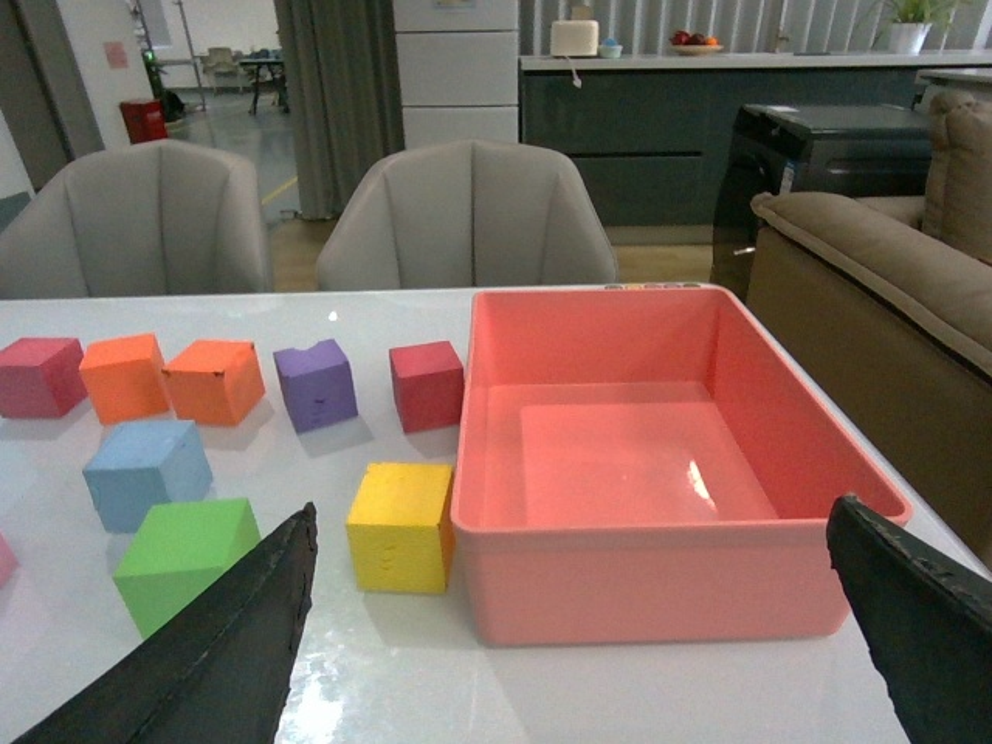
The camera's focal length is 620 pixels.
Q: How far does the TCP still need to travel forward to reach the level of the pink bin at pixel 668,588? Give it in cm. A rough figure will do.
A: 16 cm
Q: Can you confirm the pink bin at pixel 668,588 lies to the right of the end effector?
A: yes
